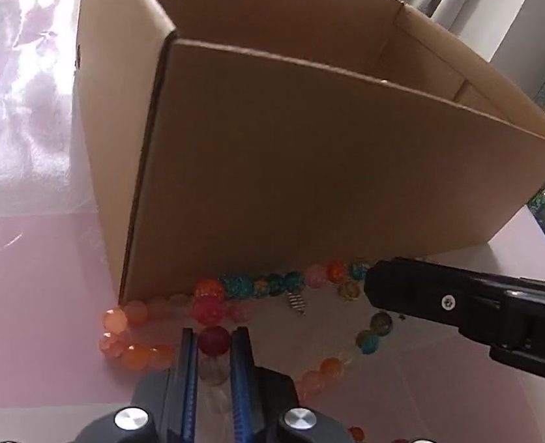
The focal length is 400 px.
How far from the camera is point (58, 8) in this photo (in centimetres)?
33.2

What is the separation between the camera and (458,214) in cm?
21.4

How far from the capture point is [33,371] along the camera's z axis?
11.9cm

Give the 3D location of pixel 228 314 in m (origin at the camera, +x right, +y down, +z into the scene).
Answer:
(-0.018, 0.039, 0.165)

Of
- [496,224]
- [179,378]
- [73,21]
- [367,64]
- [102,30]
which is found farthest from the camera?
[367,64]

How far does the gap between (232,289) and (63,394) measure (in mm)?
80

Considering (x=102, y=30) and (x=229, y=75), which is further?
(x=102, y=30)

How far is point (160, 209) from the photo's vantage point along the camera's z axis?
118 mm

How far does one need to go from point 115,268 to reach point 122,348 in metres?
0.033

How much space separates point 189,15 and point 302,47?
0.120 meters

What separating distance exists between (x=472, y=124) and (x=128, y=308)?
0.154 m

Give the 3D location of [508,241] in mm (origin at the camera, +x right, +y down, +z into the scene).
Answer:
(222, 14, 328)

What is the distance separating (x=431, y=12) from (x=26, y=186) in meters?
1.724

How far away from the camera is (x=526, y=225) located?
0.378m

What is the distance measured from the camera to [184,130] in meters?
0.099

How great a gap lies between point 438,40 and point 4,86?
362mm

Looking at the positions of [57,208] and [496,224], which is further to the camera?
[496,224]

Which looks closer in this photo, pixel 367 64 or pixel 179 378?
pixel 179 378

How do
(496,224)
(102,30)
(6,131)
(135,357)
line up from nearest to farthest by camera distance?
1. (135,357)
2. (102,30)
3. (6,131)
4. (496,224)

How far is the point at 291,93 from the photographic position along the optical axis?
0.328 feet

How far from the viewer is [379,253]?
211 mm

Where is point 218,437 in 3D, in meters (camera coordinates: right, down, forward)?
(-0.018, 0.079, 0.131)

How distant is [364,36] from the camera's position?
384 millimetres
